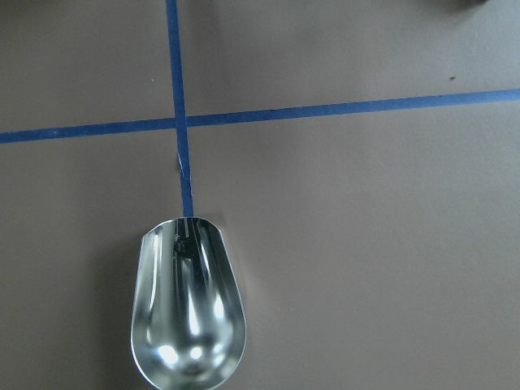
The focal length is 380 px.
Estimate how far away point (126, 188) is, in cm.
35.6
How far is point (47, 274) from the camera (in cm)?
35.7
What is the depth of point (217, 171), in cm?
35.6
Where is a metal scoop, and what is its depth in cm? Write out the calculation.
Position in the image: (188, 321)
Opposite edges: (134, 303), (240, 303)
Span in pixels = 240 - 134 = 106 px
Physical span ≈ 9.3 cm
Depth = focal length · physical span / span in pixels = 380 · 9.3 / 106 = 33.3 cm
